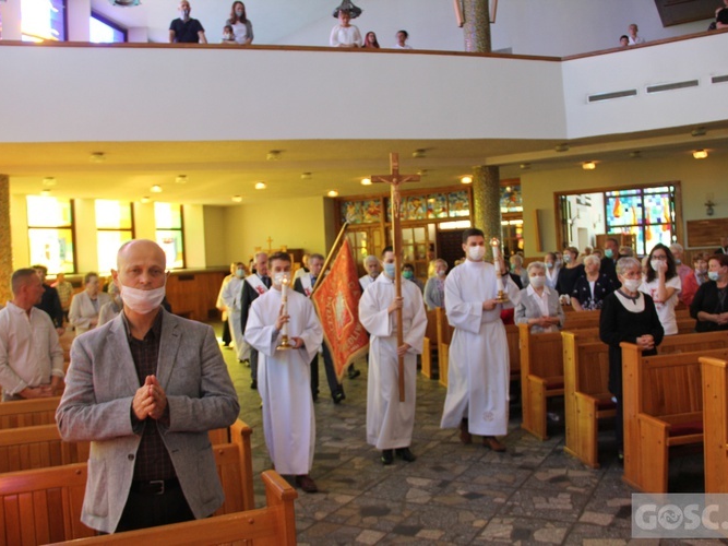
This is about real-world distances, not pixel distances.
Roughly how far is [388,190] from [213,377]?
615 inches

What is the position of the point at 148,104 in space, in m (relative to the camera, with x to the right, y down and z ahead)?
(-2.84, -2.23, 9.12)

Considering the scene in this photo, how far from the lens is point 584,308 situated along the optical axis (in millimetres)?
8009

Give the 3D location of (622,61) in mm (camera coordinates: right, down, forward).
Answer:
(3894, -3179, 10361)

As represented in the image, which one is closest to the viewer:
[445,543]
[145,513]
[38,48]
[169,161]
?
[145,513]

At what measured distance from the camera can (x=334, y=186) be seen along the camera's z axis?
16301 mm

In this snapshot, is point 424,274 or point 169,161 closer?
point 169,161

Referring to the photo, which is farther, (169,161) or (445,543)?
(169,161)

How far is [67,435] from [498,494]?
3390mm

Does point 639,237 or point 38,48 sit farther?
point 639,237

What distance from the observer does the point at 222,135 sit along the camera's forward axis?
9.39 metres

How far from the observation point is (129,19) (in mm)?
16078

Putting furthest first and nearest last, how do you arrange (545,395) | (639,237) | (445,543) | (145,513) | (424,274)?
(424,274)
(639,237)
(545,395)
(445,543)
(145,513)

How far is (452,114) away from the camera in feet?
33.3

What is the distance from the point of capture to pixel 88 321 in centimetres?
857

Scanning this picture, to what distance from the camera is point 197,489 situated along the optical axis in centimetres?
237

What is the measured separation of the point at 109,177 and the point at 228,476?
33.3ft

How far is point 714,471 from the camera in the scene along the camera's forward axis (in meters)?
4.23

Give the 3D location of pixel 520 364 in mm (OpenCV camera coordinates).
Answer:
(1650, 964, 7284)

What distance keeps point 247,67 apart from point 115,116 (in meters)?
1.88

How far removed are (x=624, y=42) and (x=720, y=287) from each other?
7932 millimetres

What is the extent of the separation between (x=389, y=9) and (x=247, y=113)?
8.05 meters

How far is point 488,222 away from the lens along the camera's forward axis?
1290 centimetres
